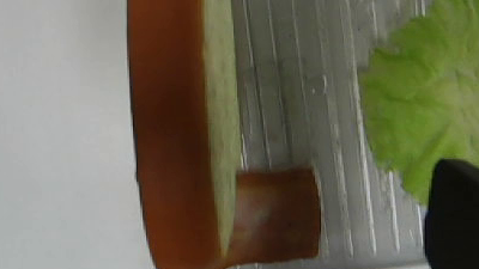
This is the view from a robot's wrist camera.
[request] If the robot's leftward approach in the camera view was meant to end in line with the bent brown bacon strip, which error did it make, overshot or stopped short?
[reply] overshot
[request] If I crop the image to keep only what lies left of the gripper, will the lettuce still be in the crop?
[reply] no
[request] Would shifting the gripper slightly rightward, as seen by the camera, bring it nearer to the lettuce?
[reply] yes
